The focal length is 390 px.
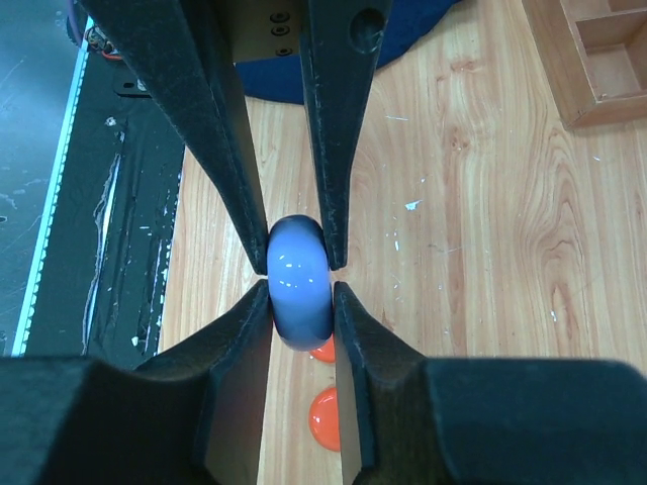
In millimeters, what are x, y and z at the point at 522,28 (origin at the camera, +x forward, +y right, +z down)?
(420, 218, -228)

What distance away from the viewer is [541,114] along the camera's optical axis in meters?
0.396

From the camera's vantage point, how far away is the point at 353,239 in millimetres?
368

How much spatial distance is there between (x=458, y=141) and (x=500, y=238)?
0.342 ft

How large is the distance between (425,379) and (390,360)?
42 millimetres

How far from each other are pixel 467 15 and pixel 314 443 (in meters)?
0.457

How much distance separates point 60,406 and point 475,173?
398 mm

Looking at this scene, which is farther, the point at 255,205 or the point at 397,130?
the point at 397,130

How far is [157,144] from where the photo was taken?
392 millimetres

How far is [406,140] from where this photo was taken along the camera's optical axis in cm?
39.1

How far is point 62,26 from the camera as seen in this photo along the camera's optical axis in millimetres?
427

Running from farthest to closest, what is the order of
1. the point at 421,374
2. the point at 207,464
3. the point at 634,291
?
the point at 634,291 → the point at 207,464 → the point at 421,374

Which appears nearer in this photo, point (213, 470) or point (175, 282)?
point (213, 470)

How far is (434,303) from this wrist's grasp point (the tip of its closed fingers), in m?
0.234

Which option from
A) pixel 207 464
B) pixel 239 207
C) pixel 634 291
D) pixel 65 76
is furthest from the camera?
pixel 65 76

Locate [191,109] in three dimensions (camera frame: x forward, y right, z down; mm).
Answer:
(93, -31, -31)

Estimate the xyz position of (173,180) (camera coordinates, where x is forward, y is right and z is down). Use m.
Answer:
(0.384, -0.144, -0.058)

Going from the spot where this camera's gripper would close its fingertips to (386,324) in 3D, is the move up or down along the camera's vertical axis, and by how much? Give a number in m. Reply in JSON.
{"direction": "down", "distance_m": 0.056}

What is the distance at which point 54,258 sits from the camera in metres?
0.365

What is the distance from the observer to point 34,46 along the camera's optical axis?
1.380 ft

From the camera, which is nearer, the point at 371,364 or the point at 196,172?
the point at 371,364

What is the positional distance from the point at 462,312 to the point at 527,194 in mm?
133

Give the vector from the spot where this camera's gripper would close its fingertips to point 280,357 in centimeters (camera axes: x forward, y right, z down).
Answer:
(19.5, -2.9, 8.3)

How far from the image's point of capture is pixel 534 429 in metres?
0.031

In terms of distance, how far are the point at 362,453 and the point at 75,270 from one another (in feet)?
1.240

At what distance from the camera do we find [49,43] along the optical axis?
42.2 cm

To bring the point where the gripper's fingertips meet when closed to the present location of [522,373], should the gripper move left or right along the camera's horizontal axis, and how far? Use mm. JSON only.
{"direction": "right", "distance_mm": 24}
